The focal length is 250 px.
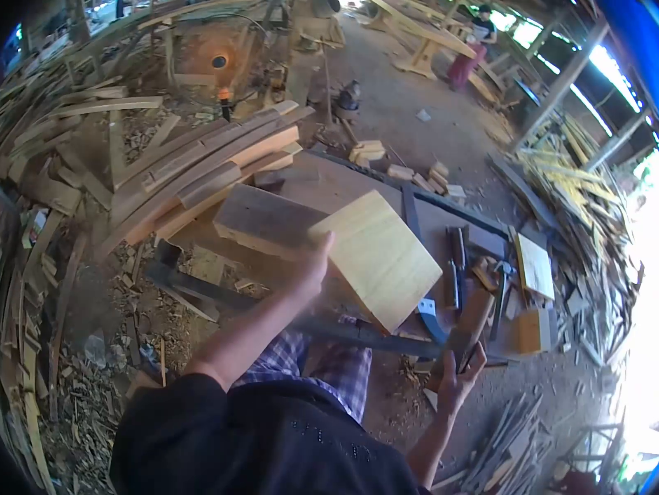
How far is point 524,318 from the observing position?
0.618 metres

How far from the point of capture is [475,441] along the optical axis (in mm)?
994

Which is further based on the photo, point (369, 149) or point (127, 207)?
point (369, 149)

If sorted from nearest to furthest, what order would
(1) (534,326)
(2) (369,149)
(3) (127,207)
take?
(3) (127,207)
(1) (534,326)
(2) (369,149)

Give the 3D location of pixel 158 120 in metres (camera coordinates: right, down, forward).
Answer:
(-1.276, -0.932, 1.388)

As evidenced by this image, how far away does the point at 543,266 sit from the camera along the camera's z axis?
730 millimetres

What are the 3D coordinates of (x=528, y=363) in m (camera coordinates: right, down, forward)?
(1.440, 0.850, 1.276)

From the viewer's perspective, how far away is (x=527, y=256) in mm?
705

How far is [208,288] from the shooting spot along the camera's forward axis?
0.565 m

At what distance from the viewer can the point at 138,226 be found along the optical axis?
0.471m

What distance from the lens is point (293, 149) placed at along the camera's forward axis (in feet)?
2.242

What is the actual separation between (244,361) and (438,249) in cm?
56.7

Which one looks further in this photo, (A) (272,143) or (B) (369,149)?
(B) (369,149)

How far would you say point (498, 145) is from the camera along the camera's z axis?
2401mm

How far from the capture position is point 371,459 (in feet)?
0.730

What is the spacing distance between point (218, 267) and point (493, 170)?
2.559 metres

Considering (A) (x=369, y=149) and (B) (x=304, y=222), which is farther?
(A) (x=369, y=149)

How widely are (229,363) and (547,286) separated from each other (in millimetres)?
1042

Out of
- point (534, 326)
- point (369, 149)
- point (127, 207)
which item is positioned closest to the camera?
point (127, 207)

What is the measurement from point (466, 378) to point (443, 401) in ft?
0.194

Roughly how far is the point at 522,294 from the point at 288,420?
85.2 centimetres

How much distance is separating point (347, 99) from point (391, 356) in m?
1.711

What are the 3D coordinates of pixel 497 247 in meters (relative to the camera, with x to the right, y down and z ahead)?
(0.554, 0.000, 0.706)
